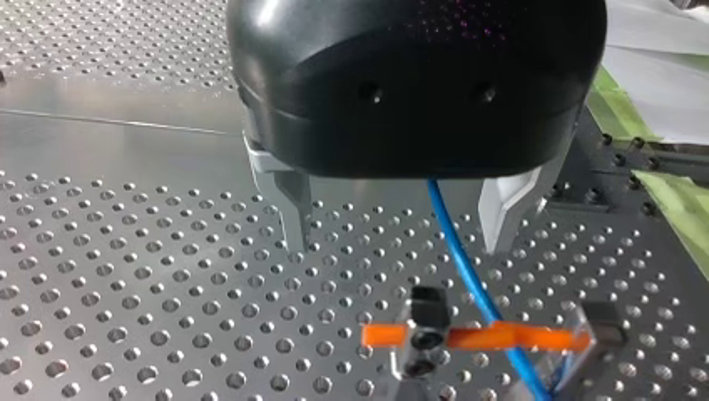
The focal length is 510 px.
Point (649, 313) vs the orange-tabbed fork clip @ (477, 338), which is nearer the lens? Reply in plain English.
The nearer one is the orange-tabbed fork clip @ (477, 338).
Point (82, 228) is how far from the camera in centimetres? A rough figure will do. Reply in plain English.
Around 29 cm.
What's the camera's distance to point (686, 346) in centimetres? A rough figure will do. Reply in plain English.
The depth is 29 cm.
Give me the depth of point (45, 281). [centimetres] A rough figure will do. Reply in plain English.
Somewhere near 26 cm.
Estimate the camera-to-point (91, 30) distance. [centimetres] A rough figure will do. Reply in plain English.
Point (91, 30) sits about 47 cm away.
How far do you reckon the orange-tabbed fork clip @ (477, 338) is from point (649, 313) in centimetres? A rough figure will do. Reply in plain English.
~27 cm
